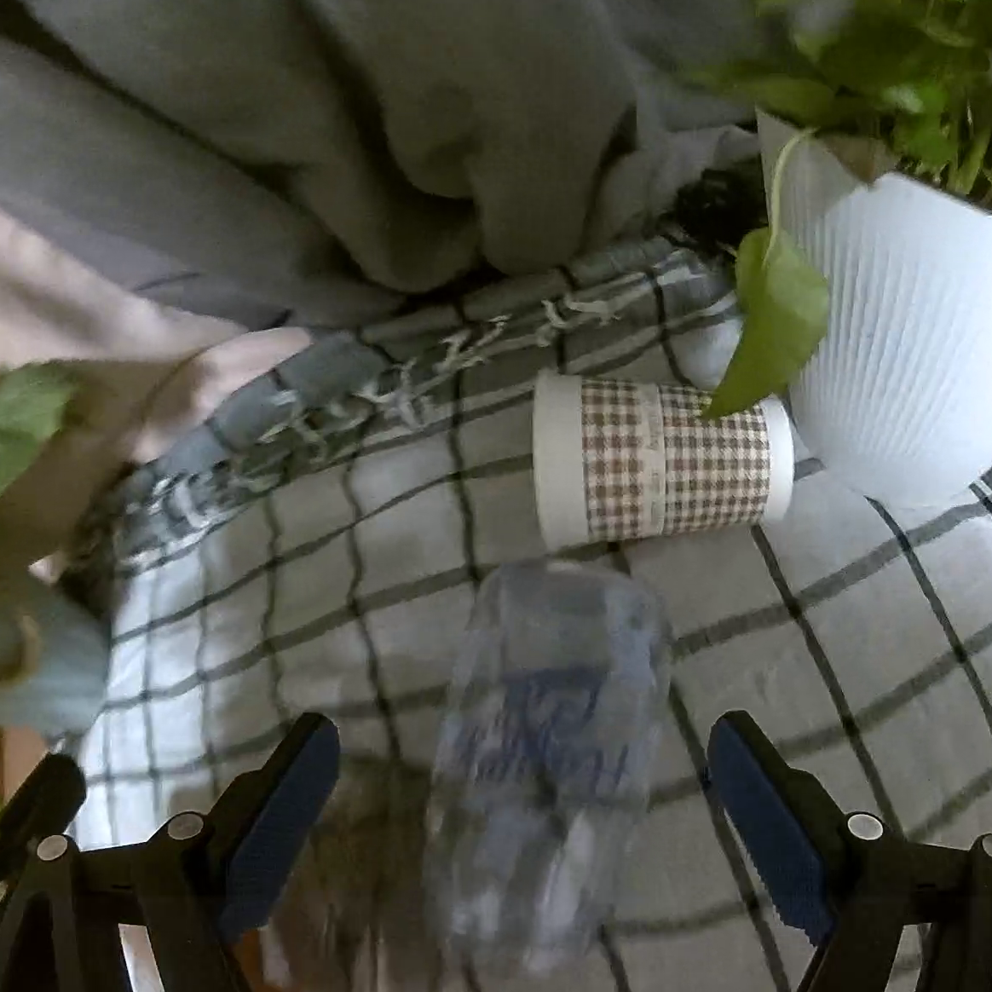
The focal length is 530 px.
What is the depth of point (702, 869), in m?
0.158
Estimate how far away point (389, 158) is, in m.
0.187
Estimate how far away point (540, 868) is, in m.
0.125
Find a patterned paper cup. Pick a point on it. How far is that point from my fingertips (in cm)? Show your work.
Where the fingertips would meet: pixel (525, 720), depth ~ 12.9 cm
Patterned paper cup: pixel (630, 460), depth ~ 17.0 cm
Forward = object depth - fingertip depth = 17.0 - 12.9 = 4.1 cm
Right of the fingertips ~ 3.5 cm
Down from the fingertips ~ -7.5 cm
Distance = sqrt(forward**2 + right**2 + down**2) = sqrt(4.1**2 + 3.5**2 + (-7.5)**2) = 9.2 cm
